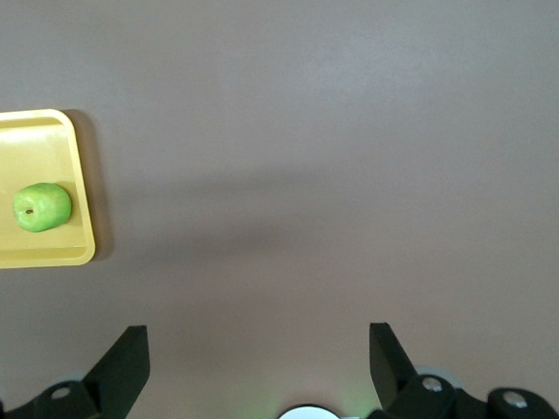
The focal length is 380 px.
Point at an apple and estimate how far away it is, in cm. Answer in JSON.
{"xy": [42, 206], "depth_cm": 58.0}
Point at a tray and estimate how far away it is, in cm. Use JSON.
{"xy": [14, 149], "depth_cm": 63.0}
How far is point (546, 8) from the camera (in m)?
0.531
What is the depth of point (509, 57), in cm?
54.8
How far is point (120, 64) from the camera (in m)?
0.592
